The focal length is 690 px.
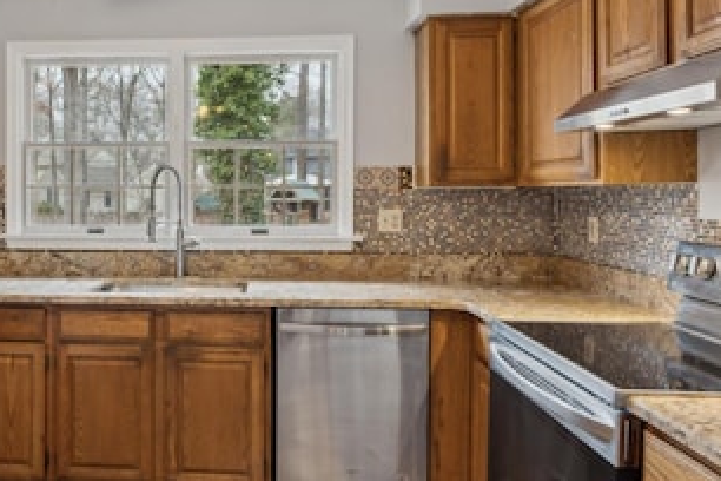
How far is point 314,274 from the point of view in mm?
3478

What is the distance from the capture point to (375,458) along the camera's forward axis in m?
2.92

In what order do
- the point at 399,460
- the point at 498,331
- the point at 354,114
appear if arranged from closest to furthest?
the point at 498,331 < the point at 399,460 < the point at 354,114

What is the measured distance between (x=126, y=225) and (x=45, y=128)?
680 millimetres

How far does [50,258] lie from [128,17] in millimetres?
1307

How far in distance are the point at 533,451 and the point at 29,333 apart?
1.95 meters

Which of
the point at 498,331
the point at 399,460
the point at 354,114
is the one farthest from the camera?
the point at 354,114

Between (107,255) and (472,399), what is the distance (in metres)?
1.84

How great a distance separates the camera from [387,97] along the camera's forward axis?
352cm

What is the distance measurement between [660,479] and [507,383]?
85cm

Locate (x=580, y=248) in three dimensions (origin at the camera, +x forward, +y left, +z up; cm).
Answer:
(337, -94, -2)

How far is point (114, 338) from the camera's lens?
2.75 meters

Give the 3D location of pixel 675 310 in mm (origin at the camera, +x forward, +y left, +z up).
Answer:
(2610, -1014, -221)

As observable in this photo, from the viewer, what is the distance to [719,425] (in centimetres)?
144

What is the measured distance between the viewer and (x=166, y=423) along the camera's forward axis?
280 centimetres

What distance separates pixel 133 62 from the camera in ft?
11.1

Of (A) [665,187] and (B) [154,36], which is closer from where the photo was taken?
(A) [665,187]

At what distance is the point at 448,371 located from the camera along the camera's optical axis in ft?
9.58

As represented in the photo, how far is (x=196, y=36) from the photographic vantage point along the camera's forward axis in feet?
11.0

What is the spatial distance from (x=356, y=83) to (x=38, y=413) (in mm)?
2156

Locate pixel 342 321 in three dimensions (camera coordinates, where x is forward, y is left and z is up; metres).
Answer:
(2.84, 0.09, -0.32)

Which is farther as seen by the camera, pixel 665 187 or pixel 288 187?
pixel 288 187

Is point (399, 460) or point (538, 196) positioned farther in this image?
point (538, 196)
